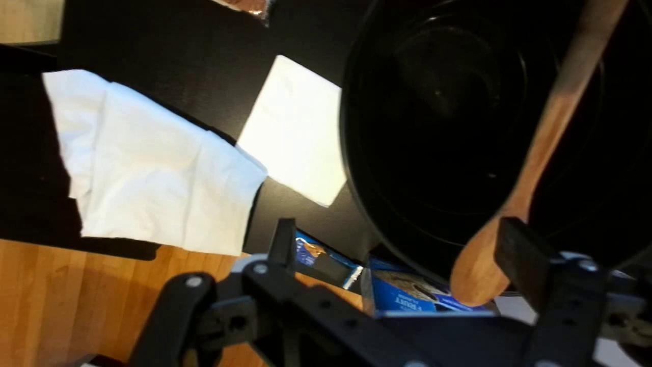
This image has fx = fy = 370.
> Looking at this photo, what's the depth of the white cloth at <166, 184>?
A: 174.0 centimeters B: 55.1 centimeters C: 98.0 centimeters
B
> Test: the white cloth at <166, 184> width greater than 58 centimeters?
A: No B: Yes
A
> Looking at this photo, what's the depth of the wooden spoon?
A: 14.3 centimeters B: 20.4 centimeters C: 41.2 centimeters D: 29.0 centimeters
D
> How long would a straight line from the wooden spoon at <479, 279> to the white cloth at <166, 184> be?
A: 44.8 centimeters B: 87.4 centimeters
A
